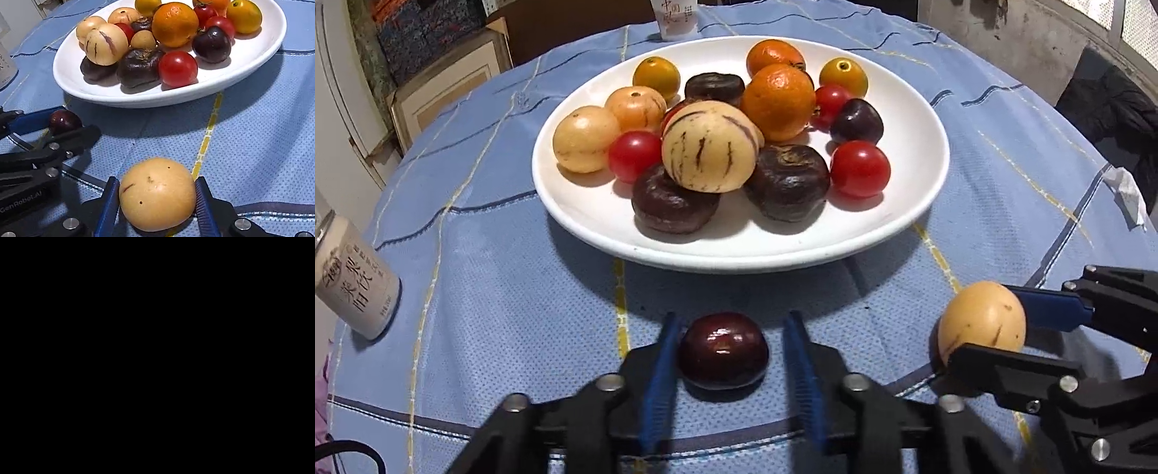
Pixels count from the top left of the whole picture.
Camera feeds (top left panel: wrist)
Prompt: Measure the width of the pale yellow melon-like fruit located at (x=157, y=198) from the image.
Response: Looks like 4.0 cm.

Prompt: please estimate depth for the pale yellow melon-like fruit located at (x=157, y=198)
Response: Roughly 10.1 cm.

